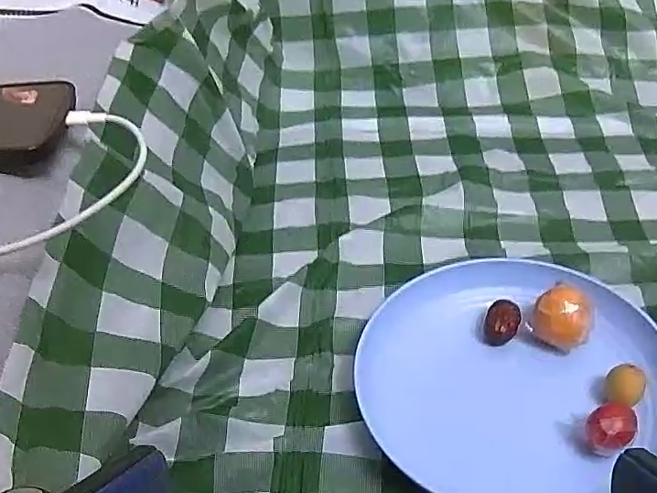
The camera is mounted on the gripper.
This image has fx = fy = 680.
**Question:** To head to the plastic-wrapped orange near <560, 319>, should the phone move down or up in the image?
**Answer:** down

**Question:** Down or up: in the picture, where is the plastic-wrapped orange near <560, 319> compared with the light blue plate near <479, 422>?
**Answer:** up

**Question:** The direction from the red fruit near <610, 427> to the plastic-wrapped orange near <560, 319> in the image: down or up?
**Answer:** up

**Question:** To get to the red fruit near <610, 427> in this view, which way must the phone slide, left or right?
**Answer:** right

